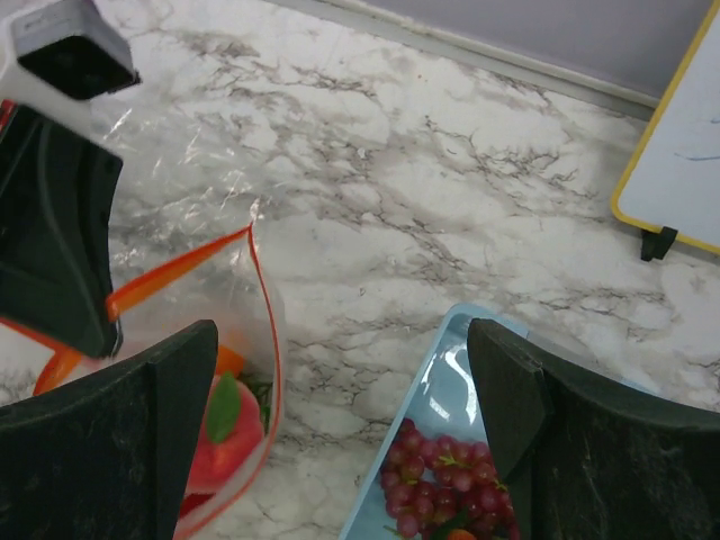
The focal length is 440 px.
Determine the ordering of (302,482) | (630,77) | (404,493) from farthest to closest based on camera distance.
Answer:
(630,77)
(302,482)
(404,493)

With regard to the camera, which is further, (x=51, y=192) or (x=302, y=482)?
(x=302, y=482)

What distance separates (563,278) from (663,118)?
6.62 inches

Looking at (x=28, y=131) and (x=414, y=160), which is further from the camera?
(x=414, y=160)

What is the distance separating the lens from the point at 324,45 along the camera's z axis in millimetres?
506

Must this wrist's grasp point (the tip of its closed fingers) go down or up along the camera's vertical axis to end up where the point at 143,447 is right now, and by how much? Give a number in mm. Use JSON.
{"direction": "down", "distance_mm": 20}

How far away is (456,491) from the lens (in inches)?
14.82

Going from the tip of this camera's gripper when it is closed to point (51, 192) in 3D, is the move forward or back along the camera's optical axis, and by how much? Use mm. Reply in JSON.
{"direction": "forward", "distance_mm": 69}

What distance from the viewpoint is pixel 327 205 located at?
1.525 feet

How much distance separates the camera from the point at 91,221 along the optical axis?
0.24 metres

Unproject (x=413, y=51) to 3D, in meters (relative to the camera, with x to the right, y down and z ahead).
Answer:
(0.059, -0.252, 0.503)

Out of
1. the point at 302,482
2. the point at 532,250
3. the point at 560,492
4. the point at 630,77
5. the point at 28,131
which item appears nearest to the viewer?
the point at 560,492

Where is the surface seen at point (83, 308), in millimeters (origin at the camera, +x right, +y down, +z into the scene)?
(-137, 18, 216)

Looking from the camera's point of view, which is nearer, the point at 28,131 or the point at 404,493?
the point at 28,131

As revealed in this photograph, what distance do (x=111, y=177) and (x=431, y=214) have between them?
11.77 inches

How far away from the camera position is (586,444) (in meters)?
0.07

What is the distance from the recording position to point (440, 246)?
45.4cm

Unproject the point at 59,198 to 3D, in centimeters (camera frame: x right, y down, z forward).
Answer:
(-15.3, -3.7, 22.2)

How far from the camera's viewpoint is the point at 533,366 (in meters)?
0.10

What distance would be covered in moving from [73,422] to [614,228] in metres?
0.50

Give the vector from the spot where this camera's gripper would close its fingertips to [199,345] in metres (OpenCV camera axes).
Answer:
(-0.041, 0.004, -0.019)

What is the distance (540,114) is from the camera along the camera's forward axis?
48.3 centimetres

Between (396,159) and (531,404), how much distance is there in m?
0.41

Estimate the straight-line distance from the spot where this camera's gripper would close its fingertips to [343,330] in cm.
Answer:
29.1

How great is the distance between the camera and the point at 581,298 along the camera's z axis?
0.44 metres

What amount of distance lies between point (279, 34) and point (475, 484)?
513 millimetres

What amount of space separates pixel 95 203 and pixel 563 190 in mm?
425
